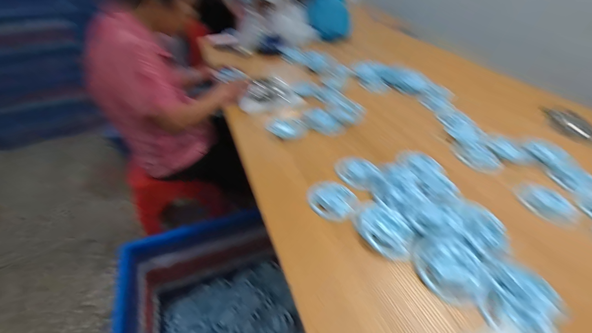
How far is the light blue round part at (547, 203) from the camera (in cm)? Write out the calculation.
Edges: (516, 187), (575, 221)
True size ~ 15.1 cm
Size in the image = sqrt((575 - 516)**2 + (221 - 187)**2) = 68 px
Focal length ~ 270 px
Distance from the camera = focal length * true size / size in the image = 270 * 15.1 / 68 = 60.0 cm
